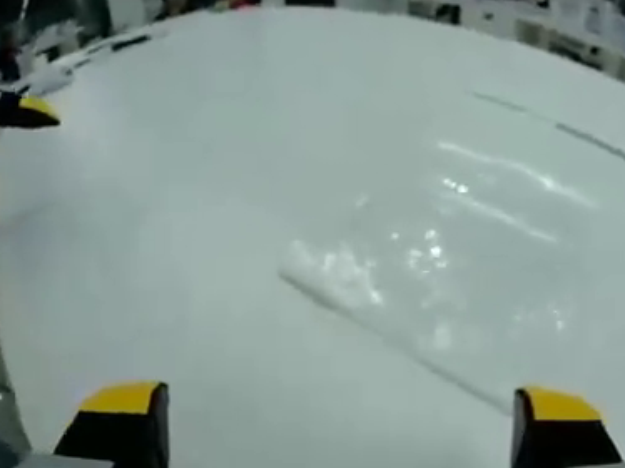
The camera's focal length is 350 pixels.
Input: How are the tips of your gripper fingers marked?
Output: They are black with a yellow patch.
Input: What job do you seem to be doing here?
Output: Handling something flat, clear and shiny
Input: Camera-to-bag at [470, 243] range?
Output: approximately 22.3 cm
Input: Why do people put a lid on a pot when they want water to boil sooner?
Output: The lid traps heat and steam, so the water warms up faster.
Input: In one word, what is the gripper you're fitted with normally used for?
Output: Grasping
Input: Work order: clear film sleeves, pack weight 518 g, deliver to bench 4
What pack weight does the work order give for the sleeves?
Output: 518 g
